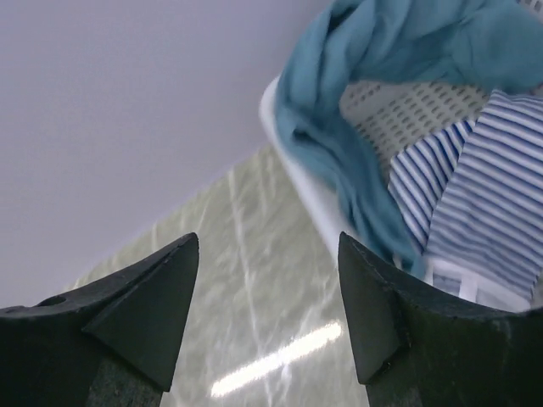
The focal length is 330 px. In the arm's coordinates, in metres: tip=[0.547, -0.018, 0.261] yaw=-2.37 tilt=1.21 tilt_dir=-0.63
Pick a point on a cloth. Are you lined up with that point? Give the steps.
Cloth: at (455, 41)
Going straight down, the gripper lands at: (371, 279)
Offset right in the image ≈ 0.113 m
Offset up in the image ≈ 0.226 m
Image right, in the arm's axes = (cos(yaw), sin(yaw)) = (cos(-2.37), sin(-2.37)) = (-0.717, -0.697)
Image up, in the arm's axes = (-sin(yaw), cos(yaw)) = (0.697, -0.717)
Move = offset right × image right + offset up × image up = 0.113 × (-0.717, -0.697) + 0.226 × (0.697, -0.717) = (0.077, -0.241) m
New position = tip + move = (0.547, -0.018) + (0.077, -0.241) = (0.624, -0.259) m
Distance to move = √(0.077² + (-0.241)²) = 0.253 m
Lined up (within 0.02 m)? 0.253 ≥ 0.02, so no
